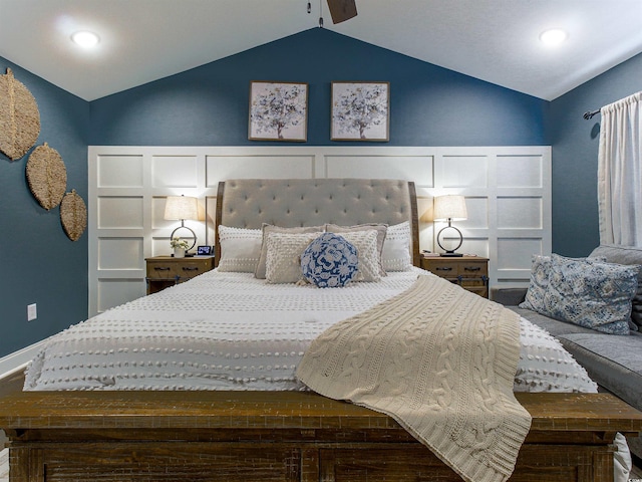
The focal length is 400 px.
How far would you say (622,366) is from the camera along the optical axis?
1702 millimetres

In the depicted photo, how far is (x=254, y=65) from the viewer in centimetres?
389

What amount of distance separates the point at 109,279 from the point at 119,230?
0.50 meters

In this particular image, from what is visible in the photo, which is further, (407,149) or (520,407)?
(407,149)

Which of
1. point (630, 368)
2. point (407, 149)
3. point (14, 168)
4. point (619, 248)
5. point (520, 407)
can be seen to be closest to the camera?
point (520, 407)

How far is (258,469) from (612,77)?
3.75 metres

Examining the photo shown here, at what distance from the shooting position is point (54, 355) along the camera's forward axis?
1348mm

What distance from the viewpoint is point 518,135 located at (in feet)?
12.8

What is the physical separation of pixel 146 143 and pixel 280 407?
136 inches

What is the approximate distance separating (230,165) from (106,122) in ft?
4.22

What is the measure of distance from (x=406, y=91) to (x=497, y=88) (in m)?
0.89

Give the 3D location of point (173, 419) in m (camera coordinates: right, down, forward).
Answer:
(-0.43, 0.51, 1.14)

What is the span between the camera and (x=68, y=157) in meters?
3.60

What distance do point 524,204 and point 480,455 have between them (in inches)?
134

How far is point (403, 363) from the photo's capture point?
125cm

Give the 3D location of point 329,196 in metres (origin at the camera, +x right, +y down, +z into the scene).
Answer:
(0.08, -0.41, 3.68)

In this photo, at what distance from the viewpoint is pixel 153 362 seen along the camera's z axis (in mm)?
1312

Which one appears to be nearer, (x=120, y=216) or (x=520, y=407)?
(x=520, y=407)

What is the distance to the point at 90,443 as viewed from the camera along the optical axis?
119cm

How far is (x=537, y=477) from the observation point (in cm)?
117

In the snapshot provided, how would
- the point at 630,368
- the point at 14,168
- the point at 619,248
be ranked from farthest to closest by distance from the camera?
the point at 14,168, the point at 619,248, the point at 630,368

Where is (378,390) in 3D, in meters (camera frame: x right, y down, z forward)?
(0.18, 0.46, 1.22)

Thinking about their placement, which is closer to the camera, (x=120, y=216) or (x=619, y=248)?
(x=619, y=248)
